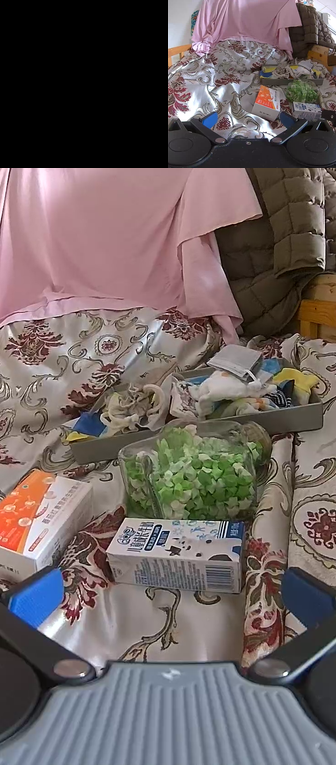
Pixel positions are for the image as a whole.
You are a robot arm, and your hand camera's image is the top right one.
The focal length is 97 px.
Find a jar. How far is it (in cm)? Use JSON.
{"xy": [301, 92], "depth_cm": 31.7}
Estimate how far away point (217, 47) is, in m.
0.753
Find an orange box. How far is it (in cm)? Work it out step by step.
Pixel: (266, 101)
Edges: (255, 99), (280, 108)
Size in pixels = sqrt((280 - 255)^2 + (108 - 99)^2) = 27 px
Real size: about 7.7 cm
Depth = focal length * real size / size in pixels = 97 * 7.7 / 27 = 27.7 cm
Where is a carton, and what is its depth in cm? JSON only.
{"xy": [306, 108], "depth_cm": 28.0}
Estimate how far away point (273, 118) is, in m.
0.270
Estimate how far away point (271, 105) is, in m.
0.270
